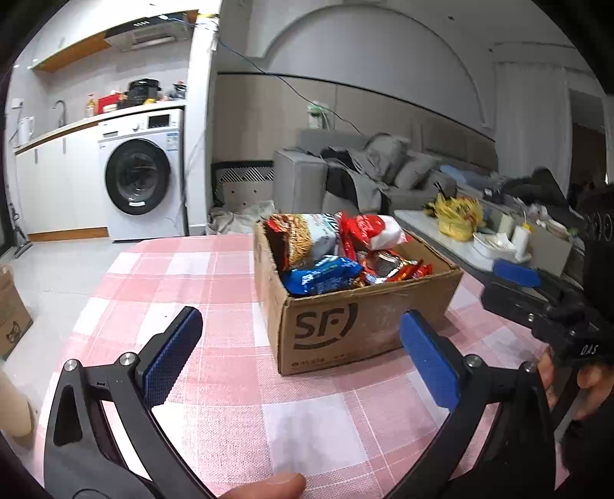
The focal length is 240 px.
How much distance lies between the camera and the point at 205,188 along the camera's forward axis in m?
1.694

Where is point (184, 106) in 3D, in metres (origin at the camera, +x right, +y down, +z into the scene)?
(-0.872, -0.986, 1.408)

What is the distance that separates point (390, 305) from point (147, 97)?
2.460m

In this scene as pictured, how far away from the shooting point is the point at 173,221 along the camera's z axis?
65.45 inches

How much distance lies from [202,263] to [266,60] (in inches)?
103.05

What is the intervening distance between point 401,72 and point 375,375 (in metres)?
3.701

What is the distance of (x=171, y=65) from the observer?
1.710 metres

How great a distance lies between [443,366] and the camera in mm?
69

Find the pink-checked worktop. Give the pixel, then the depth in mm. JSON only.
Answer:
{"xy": [215, 280], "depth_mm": 437}

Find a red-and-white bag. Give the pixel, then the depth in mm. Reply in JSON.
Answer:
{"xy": [374, 230], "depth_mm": 317}

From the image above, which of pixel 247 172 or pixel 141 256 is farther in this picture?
pixel 247 172

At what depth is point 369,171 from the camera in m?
2.045

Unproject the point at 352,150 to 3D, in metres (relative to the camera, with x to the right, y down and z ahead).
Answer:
(0.509, -0.889, 2.229)

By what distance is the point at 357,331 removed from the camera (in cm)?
23.0

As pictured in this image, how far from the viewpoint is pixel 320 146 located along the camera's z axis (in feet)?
8.212

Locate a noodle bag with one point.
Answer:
(307, 234)

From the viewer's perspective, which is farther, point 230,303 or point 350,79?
point 350,79

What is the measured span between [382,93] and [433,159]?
1.135m

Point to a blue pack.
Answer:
(324, 275)

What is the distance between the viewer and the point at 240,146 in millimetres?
2405

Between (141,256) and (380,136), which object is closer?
(141,256)
